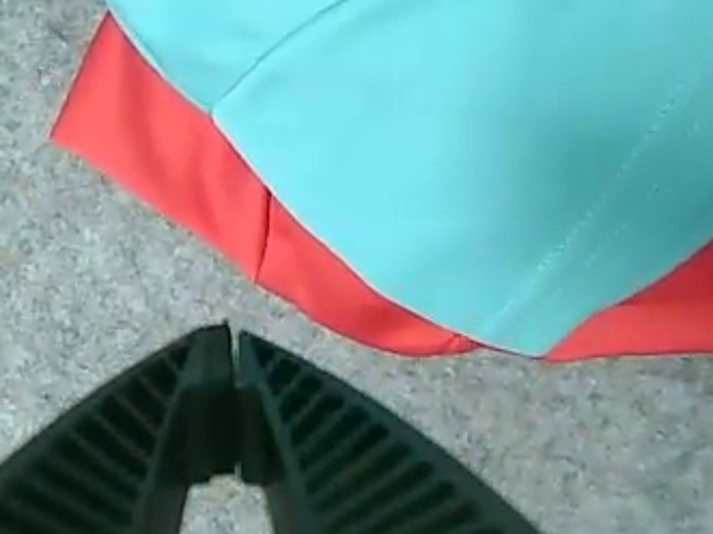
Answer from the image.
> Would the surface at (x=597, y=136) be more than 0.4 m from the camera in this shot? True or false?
false
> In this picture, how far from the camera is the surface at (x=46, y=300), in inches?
11.5 in
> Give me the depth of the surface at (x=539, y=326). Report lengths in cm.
22.8 cm
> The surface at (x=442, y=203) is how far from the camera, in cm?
21.7 cm
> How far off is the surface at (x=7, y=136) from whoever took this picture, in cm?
28.7 cm
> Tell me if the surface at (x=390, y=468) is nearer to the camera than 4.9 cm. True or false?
false
